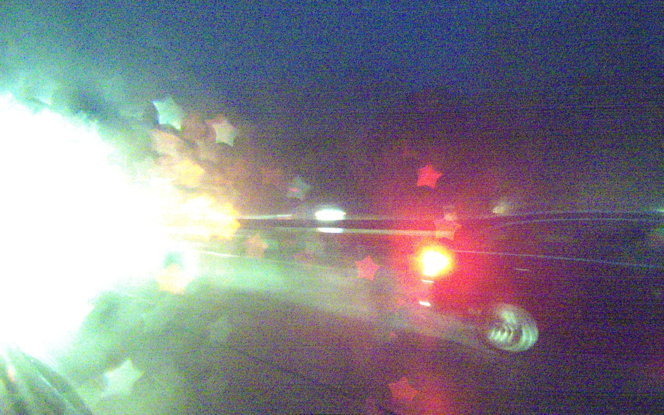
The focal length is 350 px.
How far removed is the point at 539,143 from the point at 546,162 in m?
3.86

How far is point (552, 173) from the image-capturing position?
2559cm

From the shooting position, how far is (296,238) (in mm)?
10424

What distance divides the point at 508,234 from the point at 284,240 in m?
7.76

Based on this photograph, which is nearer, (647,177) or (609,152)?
(647,177)

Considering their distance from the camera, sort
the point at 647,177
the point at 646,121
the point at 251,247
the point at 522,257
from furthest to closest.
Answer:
the point at 647,177 → the point at 646,121 → the point at 251,247 → the point at 522,257

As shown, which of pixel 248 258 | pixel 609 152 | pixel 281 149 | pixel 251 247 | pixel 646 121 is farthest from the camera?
pixel 281 149

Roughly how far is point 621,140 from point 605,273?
2876cm

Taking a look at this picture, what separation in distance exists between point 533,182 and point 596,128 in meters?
5.62

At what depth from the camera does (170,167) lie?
6601 centimetres

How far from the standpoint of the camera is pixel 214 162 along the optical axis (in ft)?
159

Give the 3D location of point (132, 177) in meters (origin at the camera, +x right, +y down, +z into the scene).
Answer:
(-42.71, -6.07, 75.83)

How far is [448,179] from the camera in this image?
3099cm

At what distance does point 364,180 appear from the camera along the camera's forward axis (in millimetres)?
36044

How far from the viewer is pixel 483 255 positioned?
370 cm

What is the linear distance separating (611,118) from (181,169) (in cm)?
5645

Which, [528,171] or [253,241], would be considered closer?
[253,241]

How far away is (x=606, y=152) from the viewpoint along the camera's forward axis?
22.5 metres

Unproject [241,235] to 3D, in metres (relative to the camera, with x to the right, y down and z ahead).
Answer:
(-2.99, 1.00, 12.14)

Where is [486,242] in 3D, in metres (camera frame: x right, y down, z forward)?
(1.74, 0.38, 3.75)

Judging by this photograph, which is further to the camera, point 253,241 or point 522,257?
point 253,241

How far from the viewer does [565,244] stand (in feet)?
10.6

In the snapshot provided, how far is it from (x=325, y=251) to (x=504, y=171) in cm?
1976
